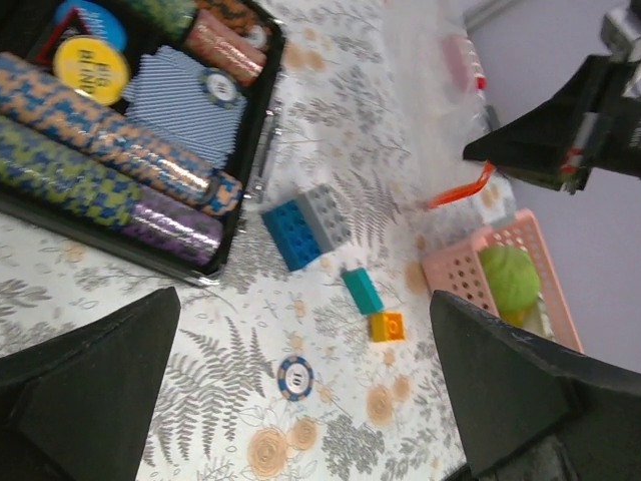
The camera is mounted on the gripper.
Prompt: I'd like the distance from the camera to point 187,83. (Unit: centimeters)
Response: 37.1

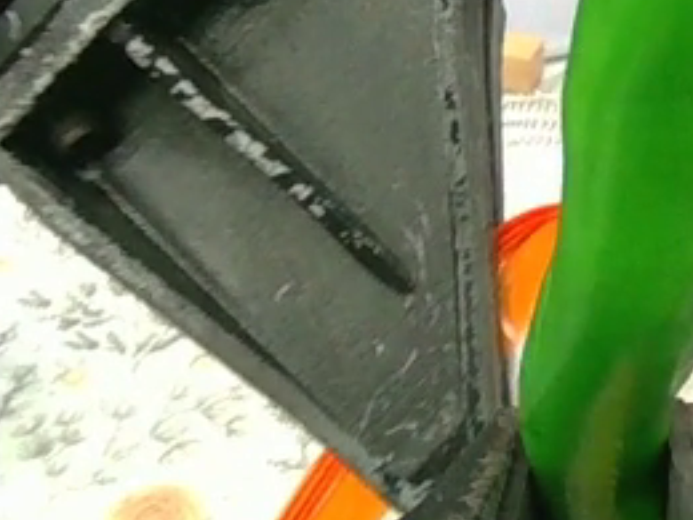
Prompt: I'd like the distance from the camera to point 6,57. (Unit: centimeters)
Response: 14.9

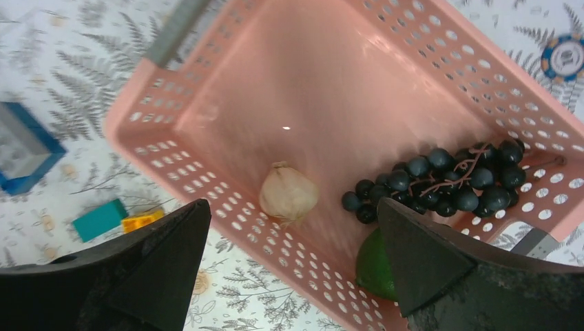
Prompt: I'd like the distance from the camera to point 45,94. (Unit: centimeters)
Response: 28.5

